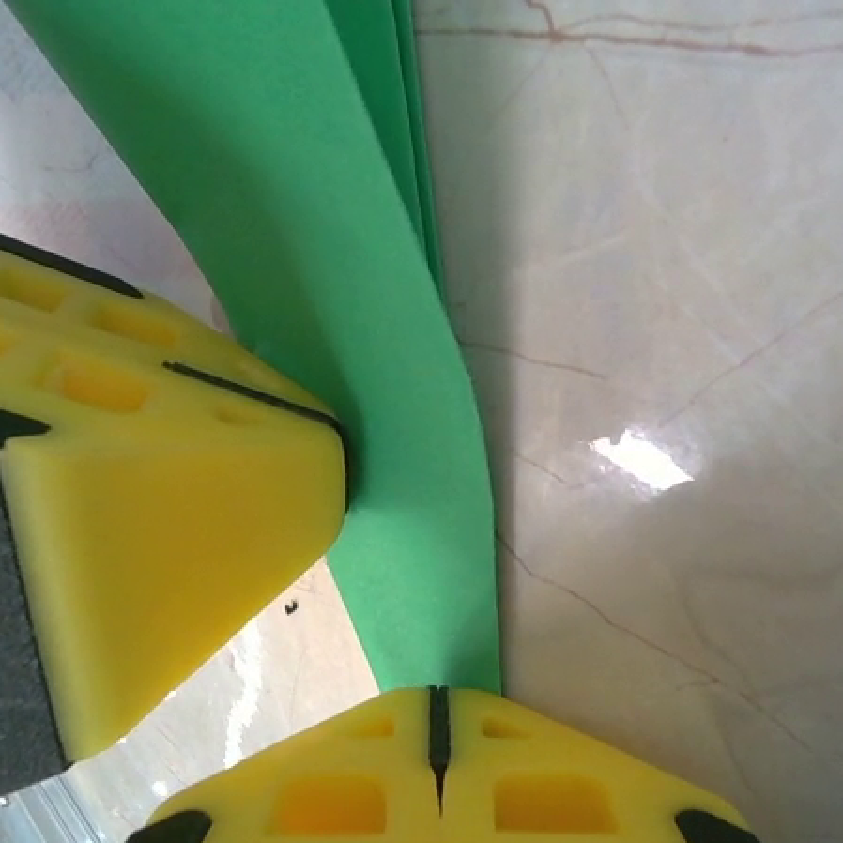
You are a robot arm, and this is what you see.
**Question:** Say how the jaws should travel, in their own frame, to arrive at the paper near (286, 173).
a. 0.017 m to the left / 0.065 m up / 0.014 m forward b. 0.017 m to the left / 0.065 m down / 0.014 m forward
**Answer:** a

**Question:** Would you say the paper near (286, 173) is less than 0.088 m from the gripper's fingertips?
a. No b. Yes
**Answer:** b

